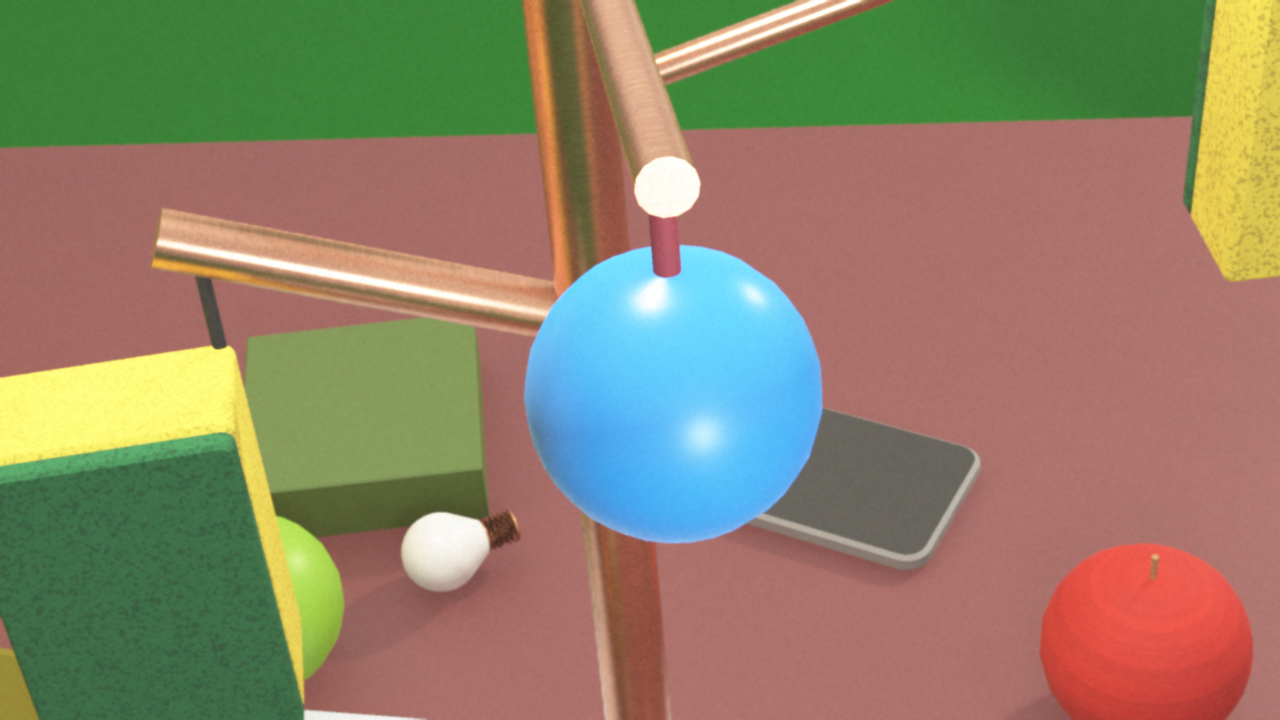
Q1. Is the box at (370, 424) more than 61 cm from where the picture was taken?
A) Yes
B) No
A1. A

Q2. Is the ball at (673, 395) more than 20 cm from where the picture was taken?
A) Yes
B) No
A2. A

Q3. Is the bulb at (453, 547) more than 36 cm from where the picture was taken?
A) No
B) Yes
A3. B

